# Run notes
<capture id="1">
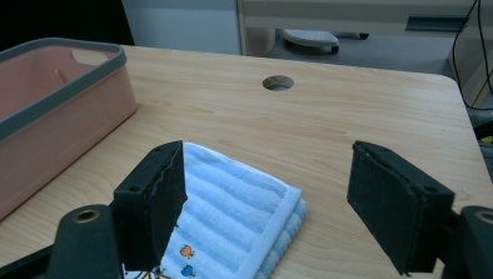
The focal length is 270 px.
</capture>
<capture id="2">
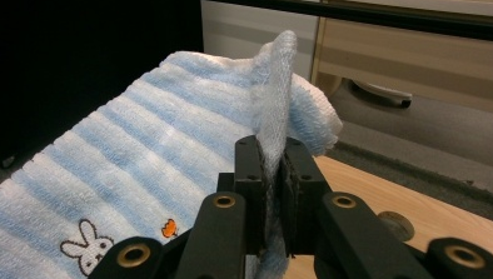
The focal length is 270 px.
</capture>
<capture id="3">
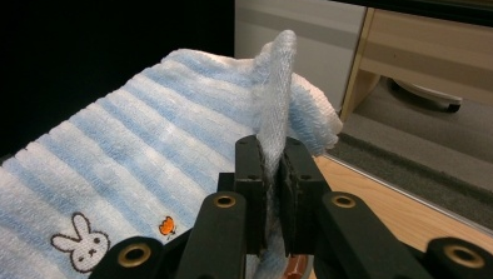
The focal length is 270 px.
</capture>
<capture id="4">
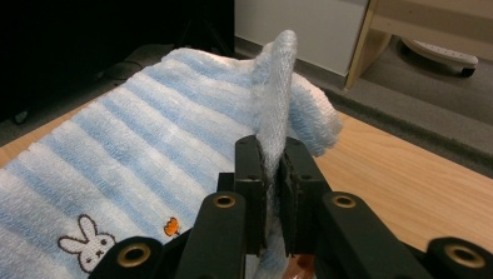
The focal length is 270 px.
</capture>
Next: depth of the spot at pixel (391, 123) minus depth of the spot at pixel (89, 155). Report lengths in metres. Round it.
Around 1.08 m deeper.
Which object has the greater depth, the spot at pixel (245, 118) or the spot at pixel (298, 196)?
Probably the spot at pixel (245, 118).
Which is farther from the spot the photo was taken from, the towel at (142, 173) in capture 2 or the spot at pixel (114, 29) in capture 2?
I'd go with the spot at pixel (114, 29) in capture 2.
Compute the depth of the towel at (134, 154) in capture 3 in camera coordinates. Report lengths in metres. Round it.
It's roughly 0.15 m from the lens.
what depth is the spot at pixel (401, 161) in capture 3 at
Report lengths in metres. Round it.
I'd say 1.26 m.
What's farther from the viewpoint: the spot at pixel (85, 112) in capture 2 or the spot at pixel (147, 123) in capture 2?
That would be the spot at pixel (85, 112) in capture 2.
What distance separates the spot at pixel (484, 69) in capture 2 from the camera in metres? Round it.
Estimated at 1.05 m.
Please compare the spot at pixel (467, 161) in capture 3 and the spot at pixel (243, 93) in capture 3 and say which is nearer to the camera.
The spot at pixel (243, 93) in capture 3 is closest.
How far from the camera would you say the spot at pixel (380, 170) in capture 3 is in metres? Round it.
Roughly 1.22 m from the viewpoint.
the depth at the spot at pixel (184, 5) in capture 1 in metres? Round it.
Around 1.47 m.
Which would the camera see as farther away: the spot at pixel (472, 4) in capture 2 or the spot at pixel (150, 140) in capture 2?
The farther one is the spot at pixel (472, 4) in capture 2.
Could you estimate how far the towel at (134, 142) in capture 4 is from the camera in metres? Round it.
Close to 0.15 m.
